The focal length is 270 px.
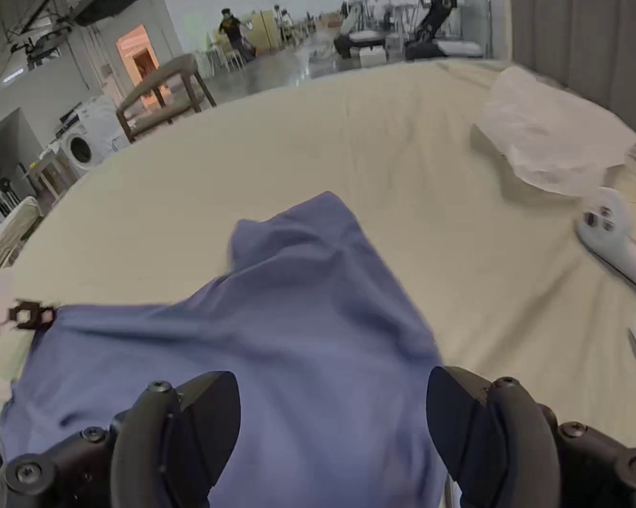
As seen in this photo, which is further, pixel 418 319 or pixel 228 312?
pixel 228 312

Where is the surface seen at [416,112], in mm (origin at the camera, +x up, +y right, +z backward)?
(265, 180, -440)

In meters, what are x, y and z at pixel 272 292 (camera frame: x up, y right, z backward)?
(-0.035, -0.042, -0.244)

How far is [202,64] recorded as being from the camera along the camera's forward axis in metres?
5.468

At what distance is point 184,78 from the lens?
4.364 feet

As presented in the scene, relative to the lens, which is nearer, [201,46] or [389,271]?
[389,271]

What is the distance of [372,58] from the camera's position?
8.586 ft

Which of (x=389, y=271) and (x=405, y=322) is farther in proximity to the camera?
(x=389, y=271)

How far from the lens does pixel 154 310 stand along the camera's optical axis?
0.268 meters

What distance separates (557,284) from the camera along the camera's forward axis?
179 mm

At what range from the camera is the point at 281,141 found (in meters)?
0.475

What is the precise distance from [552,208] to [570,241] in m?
0.052

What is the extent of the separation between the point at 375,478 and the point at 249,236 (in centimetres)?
25.6

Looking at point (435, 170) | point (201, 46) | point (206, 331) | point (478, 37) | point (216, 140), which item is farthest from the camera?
point (201, 46)

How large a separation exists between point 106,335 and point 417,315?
1.150 feet

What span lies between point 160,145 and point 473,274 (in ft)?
2.959

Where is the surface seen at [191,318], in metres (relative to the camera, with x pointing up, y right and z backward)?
(-0.064, -0.126, -0.249)

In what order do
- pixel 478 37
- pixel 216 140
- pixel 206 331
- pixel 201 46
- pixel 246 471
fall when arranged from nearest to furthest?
pixel 246 471, pixel 206 331, pixel 216 140, pixel 478 37, pixel 201 46

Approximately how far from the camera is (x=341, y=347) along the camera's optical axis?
7.92 inches

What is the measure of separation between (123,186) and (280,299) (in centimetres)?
64.8

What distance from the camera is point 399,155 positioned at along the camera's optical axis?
355mm

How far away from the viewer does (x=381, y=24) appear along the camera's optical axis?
3133 mm

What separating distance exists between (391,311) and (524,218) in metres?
0.186
